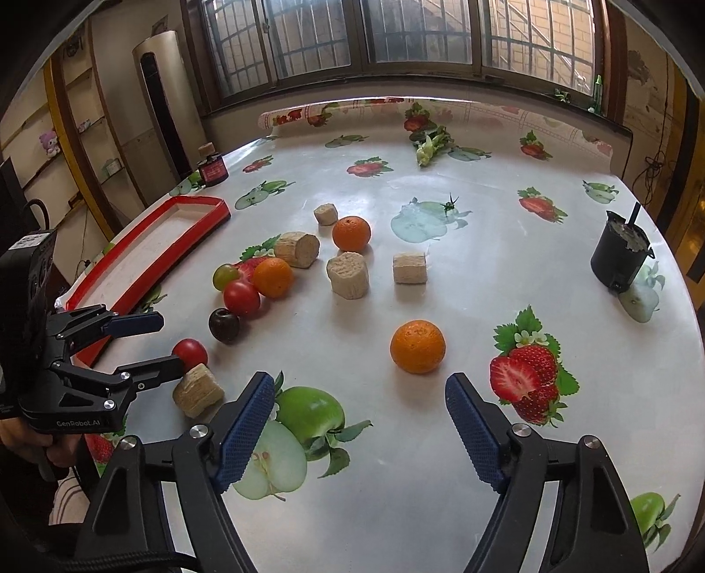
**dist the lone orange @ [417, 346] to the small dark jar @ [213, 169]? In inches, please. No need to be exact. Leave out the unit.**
21

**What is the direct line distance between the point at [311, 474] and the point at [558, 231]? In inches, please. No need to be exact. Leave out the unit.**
14

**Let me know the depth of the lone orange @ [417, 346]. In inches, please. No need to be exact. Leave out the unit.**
6

